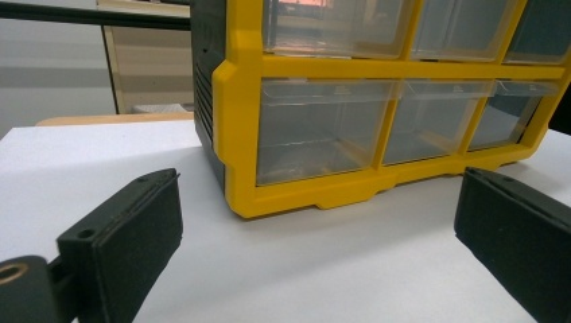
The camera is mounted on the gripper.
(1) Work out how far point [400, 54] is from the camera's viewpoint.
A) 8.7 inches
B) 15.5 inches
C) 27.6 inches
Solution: A) 8.7 inches
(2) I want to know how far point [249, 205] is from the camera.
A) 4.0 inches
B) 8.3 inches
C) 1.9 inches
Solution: B) 8.3 inches
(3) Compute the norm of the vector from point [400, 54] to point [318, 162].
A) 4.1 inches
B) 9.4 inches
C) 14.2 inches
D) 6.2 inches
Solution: A) 4.1 inches
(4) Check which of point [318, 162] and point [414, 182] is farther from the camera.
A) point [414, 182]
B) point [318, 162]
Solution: A) point [414, 182]
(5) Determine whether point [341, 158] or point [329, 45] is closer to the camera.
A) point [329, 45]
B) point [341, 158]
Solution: A) point [329, 45]
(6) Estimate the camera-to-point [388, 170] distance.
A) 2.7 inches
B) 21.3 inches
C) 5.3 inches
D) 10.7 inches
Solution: D) 10.7 inches
